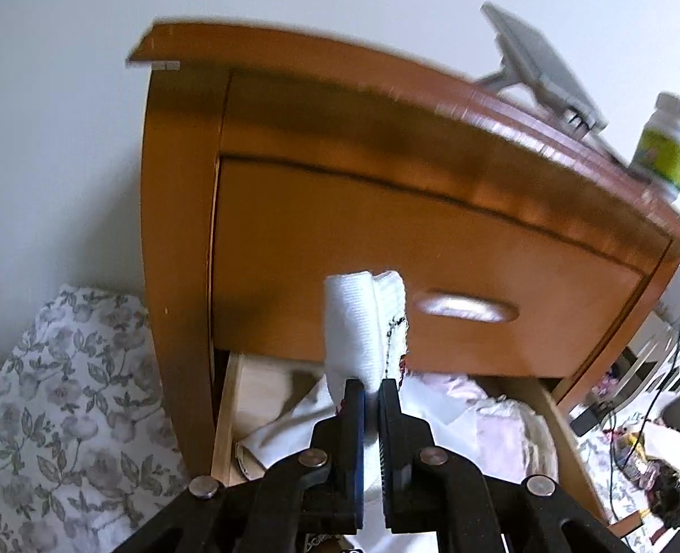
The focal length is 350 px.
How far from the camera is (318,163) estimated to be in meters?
0.18

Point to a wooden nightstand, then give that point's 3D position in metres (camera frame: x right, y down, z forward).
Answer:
(367, 182), at (0.015, -0.054, 0.194)

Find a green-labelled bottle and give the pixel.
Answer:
[664,149]

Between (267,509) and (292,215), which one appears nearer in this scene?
(267,509)

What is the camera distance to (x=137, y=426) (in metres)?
0.43

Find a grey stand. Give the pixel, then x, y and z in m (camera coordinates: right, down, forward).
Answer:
(543, 69), at (0.138, -0.149, 0.181)

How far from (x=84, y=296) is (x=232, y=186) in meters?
0.65

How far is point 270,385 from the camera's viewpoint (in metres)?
0.36

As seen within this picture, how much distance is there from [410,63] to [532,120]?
2.81 inches

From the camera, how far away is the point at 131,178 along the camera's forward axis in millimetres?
539

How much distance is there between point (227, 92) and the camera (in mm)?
154

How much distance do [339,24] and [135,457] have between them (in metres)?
0.70

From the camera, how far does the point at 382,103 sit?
0.16m

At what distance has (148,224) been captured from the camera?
0.621 feet

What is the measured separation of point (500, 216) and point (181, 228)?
7.97 inches

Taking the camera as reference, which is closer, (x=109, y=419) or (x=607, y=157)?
(x=607, y=157)

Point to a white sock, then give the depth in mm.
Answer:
[360, 323], 118 mm

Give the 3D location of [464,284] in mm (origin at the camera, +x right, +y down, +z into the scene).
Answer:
(90, 5, 241)

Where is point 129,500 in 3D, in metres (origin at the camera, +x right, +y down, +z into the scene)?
(-0.290, 0.288, 0.329)

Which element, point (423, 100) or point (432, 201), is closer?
point (423, 100)

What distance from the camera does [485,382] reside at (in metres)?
0.43
